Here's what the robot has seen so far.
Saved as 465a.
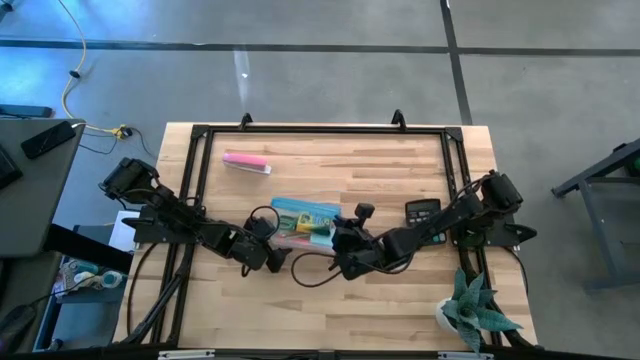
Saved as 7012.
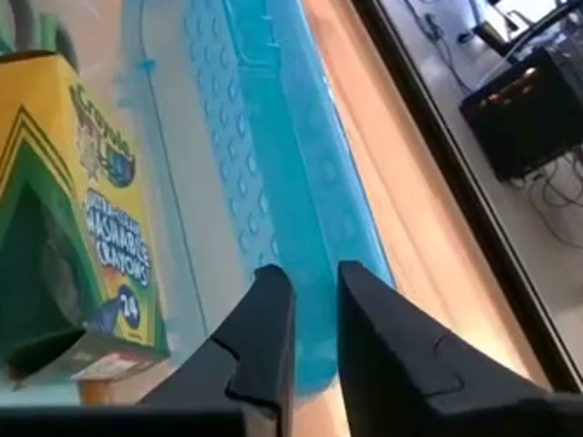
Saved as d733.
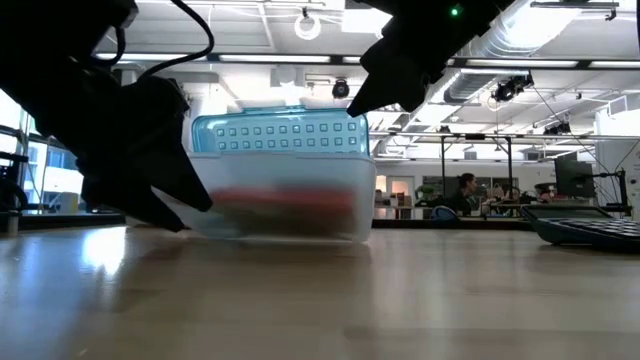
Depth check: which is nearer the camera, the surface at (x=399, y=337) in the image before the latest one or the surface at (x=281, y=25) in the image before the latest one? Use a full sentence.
Comparing the surface at (x=399, y=337) in the image before the latest one with the surface at (x=281, y=25) in the image before the latest one, the nearer to the camera is the surface at (x=399, y=337) in the image before the latest one.
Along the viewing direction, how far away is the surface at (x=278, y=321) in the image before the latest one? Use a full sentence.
Along the camera's viewing axis, the surface at (x=278, y=321) in the image before the latest one is 8.1 cm out.
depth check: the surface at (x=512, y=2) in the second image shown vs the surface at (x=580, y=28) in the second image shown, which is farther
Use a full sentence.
Of the surface at (x=512, y=2) in the second image shown and the surface at (x=580, y=28) in the second image shown, the more distant from the viewpoint is the surface at (x=512, y=2) in the second image shown.
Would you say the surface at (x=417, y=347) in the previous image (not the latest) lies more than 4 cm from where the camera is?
Yes
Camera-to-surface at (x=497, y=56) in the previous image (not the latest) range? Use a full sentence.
The distance from the camera to the surface at (x=497, y=56) in the previous image (not the latest) comes out to 349.8 cm.
